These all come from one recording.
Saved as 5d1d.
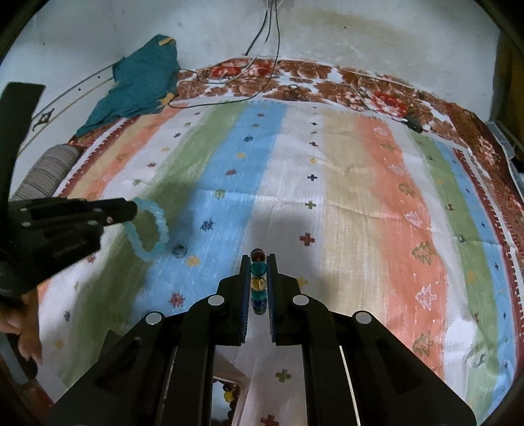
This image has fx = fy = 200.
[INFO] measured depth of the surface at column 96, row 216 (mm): 108
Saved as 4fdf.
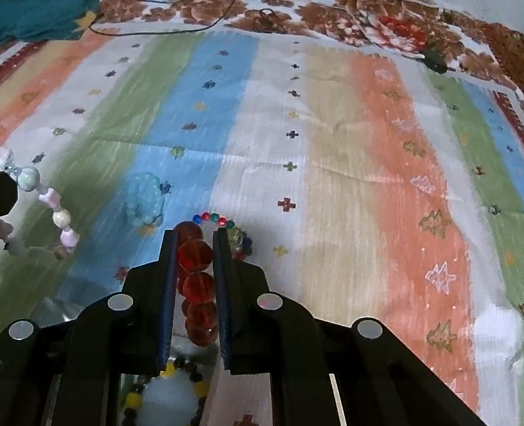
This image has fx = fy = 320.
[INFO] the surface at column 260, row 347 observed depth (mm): 74
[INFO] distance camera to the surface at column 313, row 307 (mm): 292
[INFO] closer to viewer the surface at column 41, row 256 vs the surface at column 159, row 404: surface at column 159, row 404
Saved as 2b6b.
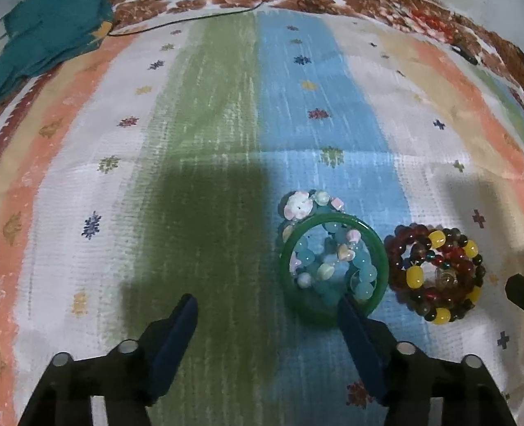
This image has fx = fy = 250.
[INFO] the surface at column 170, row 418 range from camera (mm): 103
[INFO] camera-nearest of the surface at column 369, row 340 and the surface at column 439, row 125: surface at column 369, row 340
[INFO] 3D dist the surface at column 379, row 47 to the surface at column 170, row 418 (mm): 528
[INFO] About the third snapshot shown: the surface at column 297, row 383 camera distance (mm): 120
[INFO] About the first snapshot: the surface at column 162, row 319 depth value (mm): 64
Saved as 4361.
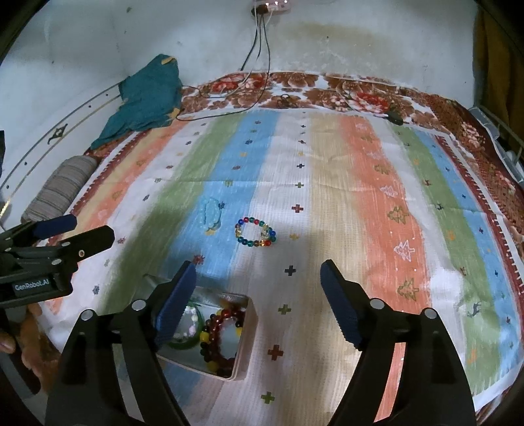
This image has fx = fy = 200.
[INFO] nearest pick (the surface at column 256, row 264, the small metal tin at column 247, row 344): small metal tin at column 247, row 344
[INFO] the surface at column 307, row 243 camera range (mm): 299
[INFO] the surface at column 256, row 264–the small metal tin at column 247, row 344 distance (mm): 127
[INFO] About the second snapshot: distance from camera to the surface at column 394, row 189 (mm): 390
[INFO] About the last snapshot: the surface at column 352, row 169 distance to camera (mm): 400
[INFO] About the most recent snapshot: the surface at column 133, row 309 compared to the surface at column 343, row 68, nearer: surface at column 133, row 309
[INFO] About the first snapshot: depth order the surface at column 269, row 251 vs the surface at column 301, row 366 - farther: surface at column 269, row 251
